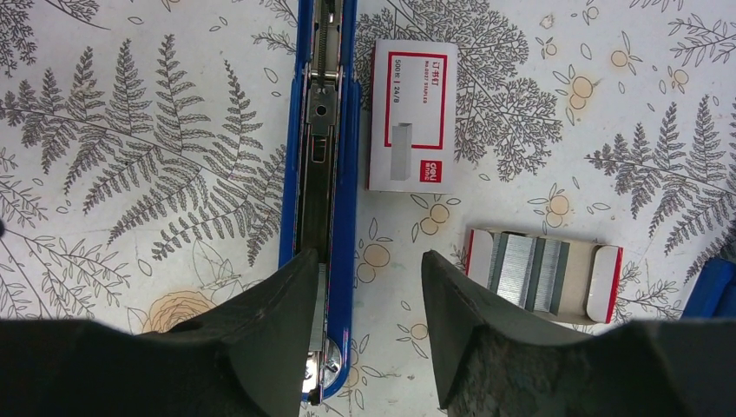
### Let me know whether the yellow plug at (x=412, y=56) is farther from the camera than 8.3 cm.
Not in view

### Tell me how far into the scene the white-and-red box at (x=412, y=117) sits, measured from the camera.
17.0 cm

